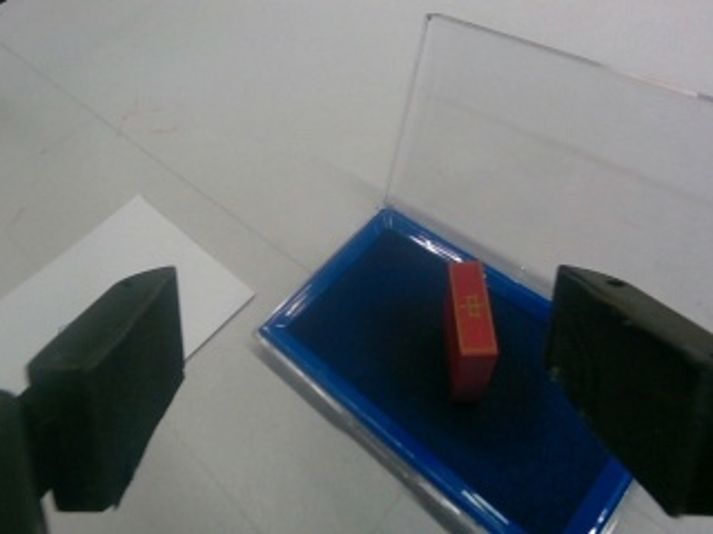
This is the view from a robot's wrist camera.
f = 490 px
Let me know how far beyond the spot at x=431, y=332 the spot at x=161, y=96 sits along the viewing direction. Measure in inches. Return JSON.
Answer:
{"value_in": 5.2}
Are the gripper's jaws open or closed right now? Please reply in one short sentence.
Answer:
The gripper is open, with its two dark jaws spread wide apart.
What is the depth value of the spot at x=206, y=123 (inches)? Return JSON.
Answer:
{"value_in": 11.9}
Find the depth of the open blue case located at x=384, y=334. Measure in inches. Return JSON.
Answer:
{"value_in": 7.6}
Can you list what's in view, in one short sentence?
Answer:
I can see a blue case with a clear lid, a small red block, a piece of white paper and the gripper's dark jaws.
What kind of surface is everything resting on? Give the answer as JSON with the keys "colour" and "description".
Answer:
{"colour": "light grey or off-white", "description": "flat, smooth surface with faint lines across it"}
